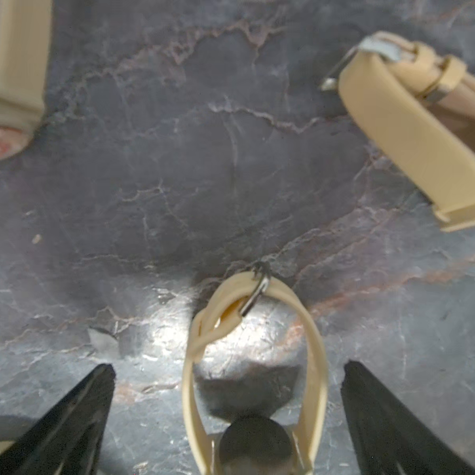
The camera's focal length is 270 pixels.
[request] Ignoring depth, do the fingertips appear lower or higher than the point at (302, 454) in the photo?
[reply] higher
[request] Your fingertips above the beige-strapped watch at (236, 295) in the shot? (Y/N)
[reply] N
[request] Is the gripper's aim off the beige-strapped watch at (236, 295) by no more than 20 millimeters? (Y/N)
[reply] N
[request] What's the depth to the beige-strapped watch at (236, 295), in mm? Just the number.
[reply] 84
